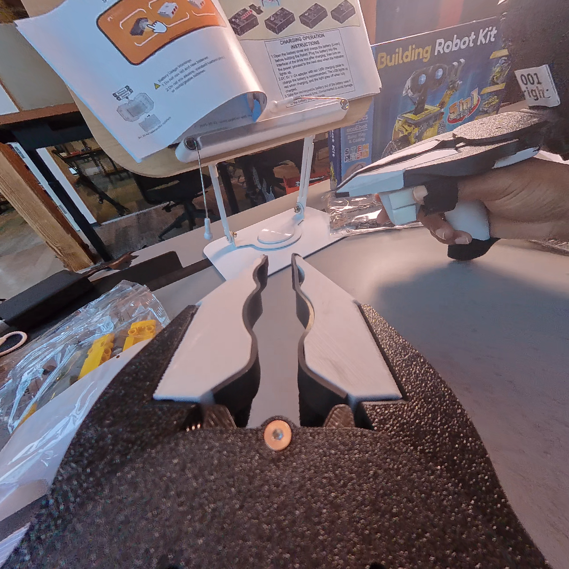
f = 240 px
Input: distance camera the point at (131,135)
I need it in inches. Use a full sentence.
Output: The camera is separated from the point at (131,135) by 7.8 in.
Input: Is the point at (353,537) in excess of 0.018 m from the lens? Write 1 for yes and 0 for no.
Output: 1
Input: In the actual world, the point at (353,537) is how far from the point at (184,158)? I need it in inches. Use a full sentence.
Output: The estimated distance from the point at (184,158) to the point at (353,537) is 11.2 in.
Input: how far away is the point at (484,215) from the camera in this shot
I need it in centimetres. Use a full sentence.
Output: The estimated depth of the point at (484,215) from the camera is 22.8 cm.
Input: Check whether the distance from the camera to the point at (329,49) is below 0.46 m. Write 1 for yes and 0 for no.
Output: 1
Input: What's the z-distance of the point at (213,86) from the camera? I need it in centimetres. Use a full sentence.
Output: The camera sees the point at (213,86) at a depth of 18.5 cm.
